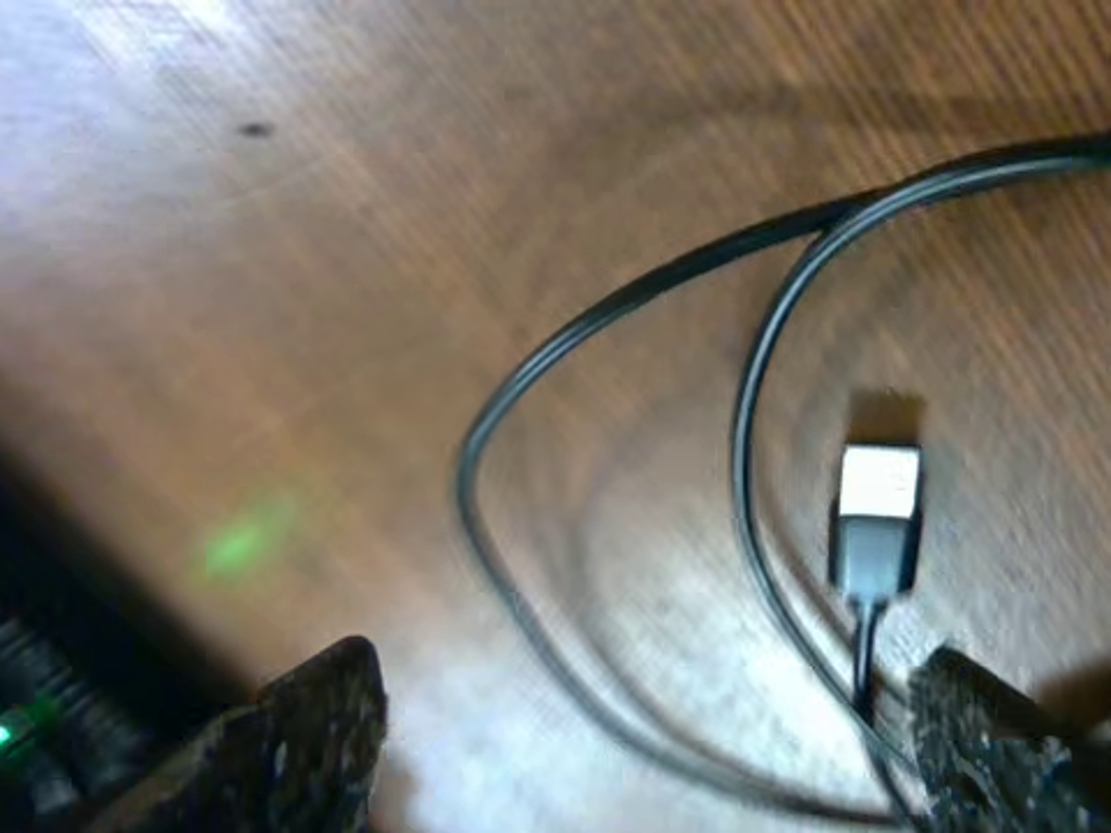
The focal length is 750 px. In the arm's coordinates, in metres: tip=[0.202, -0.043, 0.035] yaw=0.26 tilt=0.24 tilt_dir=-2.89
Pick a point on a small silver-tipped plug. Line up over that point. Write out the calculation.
Small silver-tipped plug: pixel (878, 514)
Spot straight below the gripper: (722, 495)
Gap right in the picture ≈ 0.026 m
Gap up in the picture ≈ 0.005 m, after correcting for the viewing angle (in raw pixels, the point is below the landing spot)
Picture right, in the arm's axes = (cos(yaw), sin(yaw)) = (cos(0.26), sin(0.26)) = (0.966, 0.257)
Picture up, in the arm's axes = (-sin(yaw), cos(yaw)) = (-0.257, 0.966)
Move = gap right · picture right + gap up · picture up = 0.026 · (0.966, 0.257) + 0.005 · (-0.257, 0.966) = (0.024, 0.012) m
Goal = tip + move = (0.202, -0.043) + (0.024, 0.012) = (0.226, -0.031) m
Length of the move = √(0.024² + 0.012²) = 0.027 m
Already lined up (within 0.02 m)? 0.027 ≥ 0.02, so no
